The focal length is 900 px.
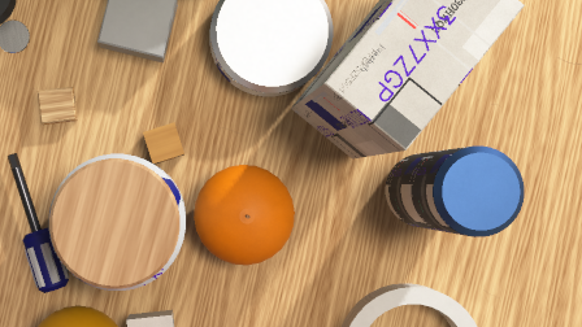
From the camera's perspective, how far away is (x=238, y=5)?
618 millimetres

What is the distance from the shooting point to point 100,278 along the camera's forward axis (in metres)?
0.52

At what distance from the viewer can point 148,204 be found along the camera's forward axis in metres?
0.52

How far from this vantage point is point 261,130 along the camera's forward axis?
2.141ft

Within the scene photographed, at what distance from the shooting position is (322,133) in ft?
2.13

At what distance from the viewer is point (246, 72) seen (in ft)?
2.02

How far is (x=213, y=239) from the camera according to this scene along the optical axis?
23.37 inches

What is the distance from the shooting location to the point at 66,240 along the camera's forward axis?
0.52m

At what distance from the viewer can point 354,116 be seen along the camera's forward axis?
518 millimetres
